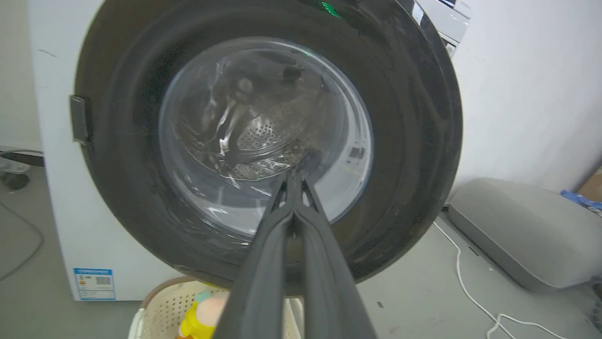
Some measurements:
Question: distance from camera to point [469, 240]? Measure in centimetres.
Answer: About 132.1 centimeters

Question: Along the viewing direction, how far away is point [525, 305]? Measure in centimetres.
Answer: About 99.0 centimeters

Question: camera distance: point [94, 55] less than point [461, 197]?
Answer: Yes

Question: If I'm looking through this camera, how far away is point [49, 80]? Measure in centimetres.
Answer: About 26.7 centimeters

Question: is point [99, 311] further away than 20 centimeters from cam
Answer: Yes

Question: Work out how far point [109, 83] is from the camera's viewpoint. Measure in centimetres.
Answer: About 26.6 centimeters

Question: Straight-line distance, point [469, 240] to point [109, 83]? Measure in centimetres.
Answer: About 170.9 centimeters

